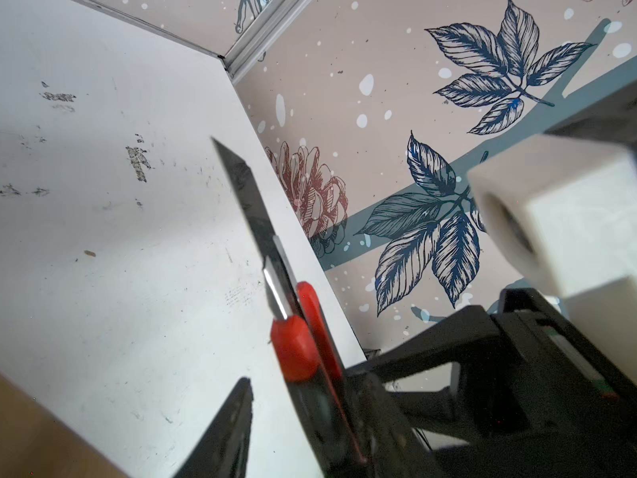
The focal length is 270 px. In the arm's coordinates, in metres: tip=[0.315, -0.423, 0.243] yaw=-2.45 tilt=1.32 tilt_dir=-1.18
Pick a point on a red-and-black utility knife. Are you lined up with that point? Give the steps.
Red-and-black utility knife: pixel (294, 343)
Going straight down, the gripper lands at: (304, 388)
Error right in the image ≈ -0.018 m
Error up in the image ≈ 0.007 m
Image right, in the arm's axes = (cos(yaw), sin(yaw)) = (cos(-2.45), sin(-2.45)) = (-0.770, -0.638)
Image up, in the arm's axes = (-sin(yaw), cos(yaw)) = (0.638, -0.770)
Move = error right × image right + error up × image up = -0.018 × (-0.770, -0.638) + 0.007 × (0.638, -0.770) = (0.018, 0.006) m
New position = tip + move = (0.315, -0.423) + (0.018, 0.006) = (0.333, -0.417) m
Distance to move = √(0.018² + 0.006²) = 0.019 m
Lined up (within 0.02 m)? 0.019 < 0.02, so yes
